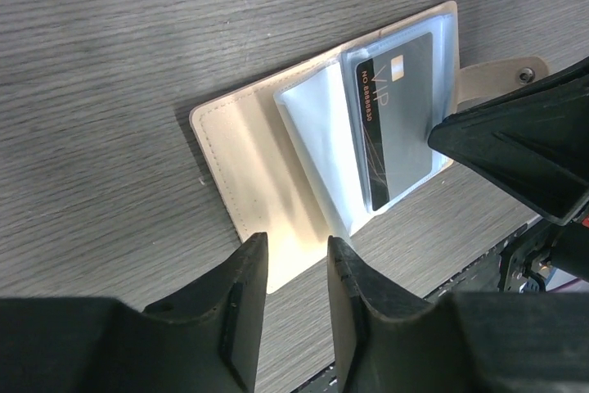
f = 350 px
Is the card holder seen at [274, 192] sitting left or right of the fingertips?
left
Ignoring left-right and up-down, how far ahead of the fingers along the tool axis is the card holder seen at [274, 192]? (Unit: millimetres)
33
